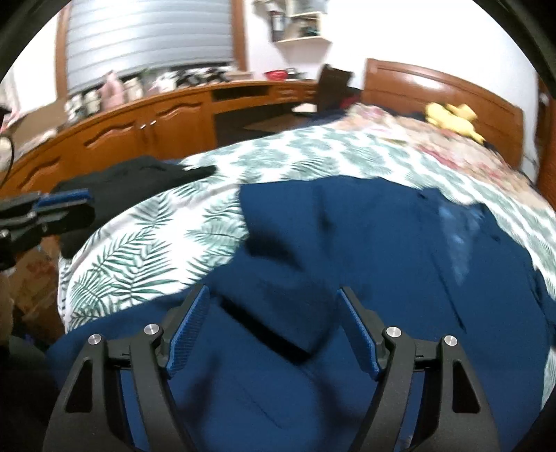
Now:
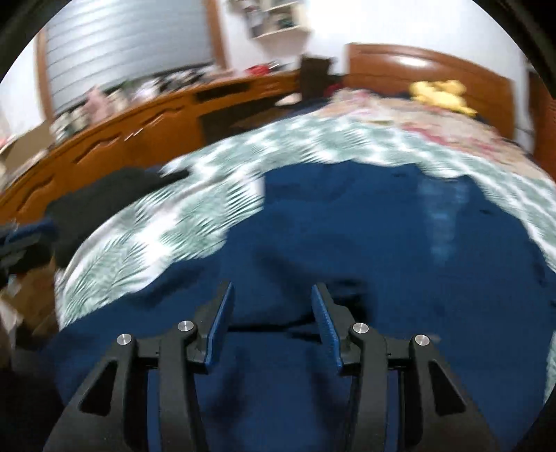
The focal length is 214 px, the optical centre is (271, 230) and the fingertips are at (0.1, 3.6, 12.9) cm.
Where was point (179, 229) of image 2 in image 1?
[206, 230]
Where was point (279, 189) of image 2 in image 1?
[311, 198]
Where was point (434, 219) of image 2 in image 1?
[453, 241]
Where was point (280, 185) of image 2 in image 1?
[312, 194]
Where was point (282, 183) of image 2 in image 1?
[315, 192]
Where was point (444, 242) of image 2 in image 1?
[461, 264]
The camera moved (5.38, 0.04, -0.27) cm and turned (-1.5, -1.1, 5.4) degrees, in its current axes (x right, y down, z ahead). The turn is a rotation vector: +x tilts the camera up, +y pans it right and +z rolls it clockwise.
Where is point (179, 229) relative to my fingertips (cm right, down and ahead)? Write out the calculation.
In image 1: (206, 230)
Lens distortion: too large to triangulate
Depth ≈ 30.4 cm
Right of the camera ≈ -14.0 cm
Down from the camera ≈ -0.2 cm
From the fingertips = (right, down, depth) − fingertips = (-14.0, -0.2, 30.4) − (0.1, 3.6, 12.9) = (-14.1, -3.8, 17.5) cm
Would the fingertips close on that exact spot? no
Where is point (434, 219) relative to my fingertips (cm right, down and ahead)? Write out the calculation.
In image 1: (453, 241)
Lens distortion: too large to triangulate
Depth ≈ 24.3 cm
Right of the camera ≈ 23.5 cm
Down from the camera ≈ -1.6 cm
From the fingertips = (right, down, depth) − fingertips = (23.5, -1.6, 24.3) − (0.1, 3.6, 12.9) = (23.4, -5.2, 11.4) cm
Would the fingertips close on that exact spot? no
